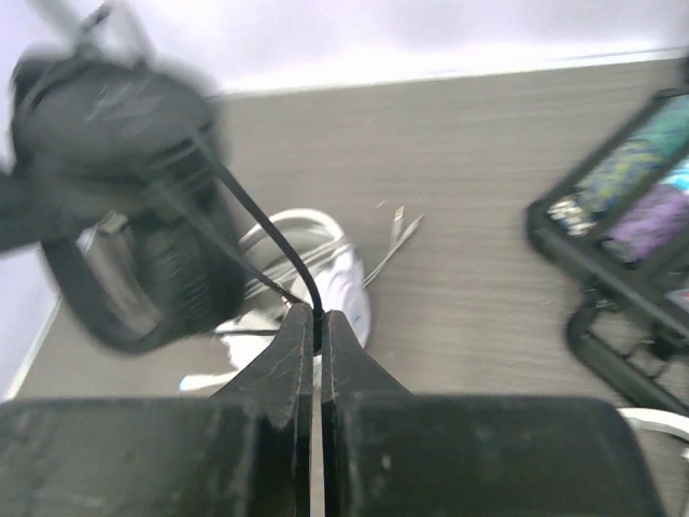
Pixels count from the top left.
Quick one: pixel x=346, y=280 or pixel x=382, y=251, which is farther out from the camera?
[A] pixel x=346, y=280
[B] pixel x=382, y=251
[B]
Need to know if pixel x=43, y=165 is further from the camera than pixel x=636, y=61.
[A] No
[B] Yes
[A]
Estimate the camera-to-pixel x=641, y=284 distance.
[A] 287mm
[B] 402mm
[B]
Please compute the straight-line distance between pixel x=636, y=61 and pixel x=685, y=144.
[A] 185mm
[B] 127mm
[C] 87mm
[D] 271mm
[A]
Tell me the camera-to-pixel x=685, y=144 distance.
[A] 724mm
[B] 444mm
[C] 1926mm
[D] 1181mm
[B]
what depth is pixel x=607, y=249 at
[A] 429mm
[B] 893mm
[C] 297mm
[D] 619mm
[A]
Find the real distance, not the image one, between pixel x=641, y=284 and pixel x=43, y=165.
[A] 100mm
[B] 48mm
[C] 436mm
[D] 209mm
[C]
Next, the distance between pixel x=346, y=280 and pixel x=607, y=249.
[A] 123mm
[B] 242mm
[B]
